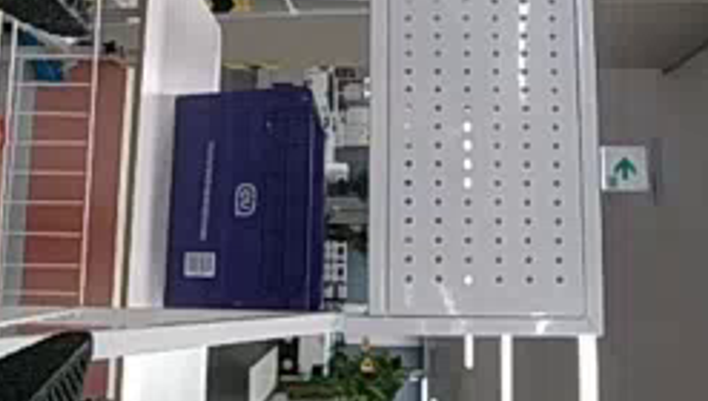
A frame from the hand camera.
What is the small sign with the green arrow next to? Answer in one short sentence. The sign is next to the white panel with rows of holes.
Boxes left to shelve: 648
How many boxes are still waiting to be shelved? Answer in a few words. 648 boxes
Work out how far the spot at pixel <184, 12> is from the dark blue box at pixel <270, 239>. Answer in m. I get 0.6 metres.
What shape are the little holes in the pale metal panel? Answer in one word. Round
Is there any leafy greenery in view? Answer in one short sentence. Yes, there are green leaves at the bottom of the picture.
